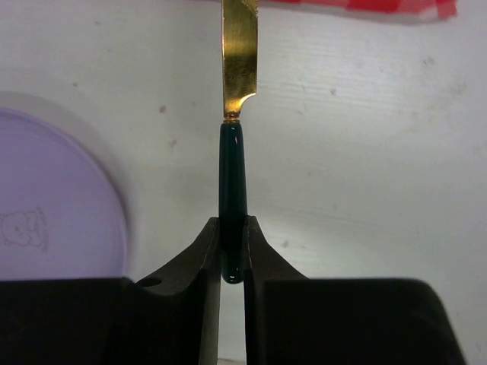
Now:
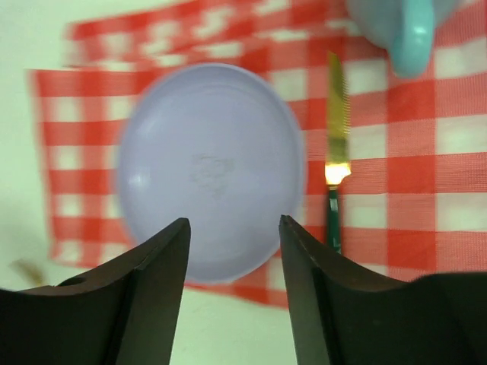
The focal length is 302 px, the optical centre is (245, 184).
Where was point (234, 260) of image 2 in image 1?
out of view
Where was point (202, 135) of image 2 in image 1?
out of view
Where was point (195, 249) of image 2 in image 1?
out of view
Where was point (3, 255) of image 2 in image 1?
out of view
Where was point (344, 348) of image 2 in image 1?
on the gripper
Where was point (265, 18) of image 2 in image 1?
out of view
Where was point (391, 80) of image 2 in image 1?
out of view
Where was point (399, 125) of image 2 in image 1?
out of view
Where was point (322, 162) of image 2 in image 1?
out of view
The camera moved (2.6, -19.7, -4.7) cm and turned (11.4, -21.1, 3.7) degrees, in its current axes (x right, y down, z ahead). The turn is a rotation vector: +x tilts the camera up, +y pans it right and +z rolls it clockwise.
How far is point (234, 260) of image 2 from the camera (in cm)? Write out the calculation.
In image 1: out of view, so can't triangulate
Depth: about 27.1 cm
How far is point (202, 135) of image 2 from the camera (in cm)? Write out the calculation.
In image 1: out of view, so can't triangulate
Depth: about 29.5 cm
